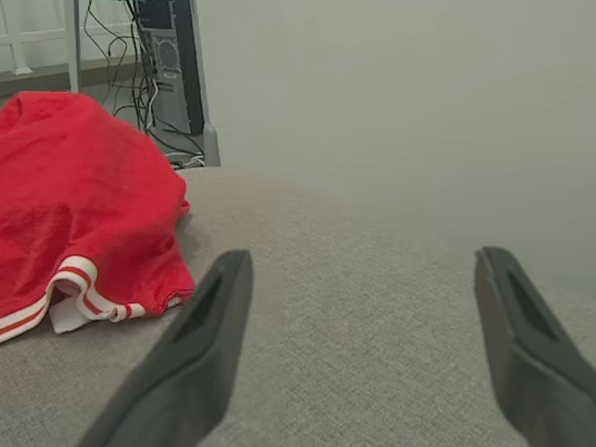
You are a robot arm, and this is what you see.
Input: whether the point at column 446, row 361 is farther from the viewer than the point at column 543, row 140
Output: No
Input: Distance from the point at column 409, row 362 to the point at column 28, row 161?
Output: Best guess: 26.1 centimetres.
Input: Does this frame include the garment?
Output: Yes
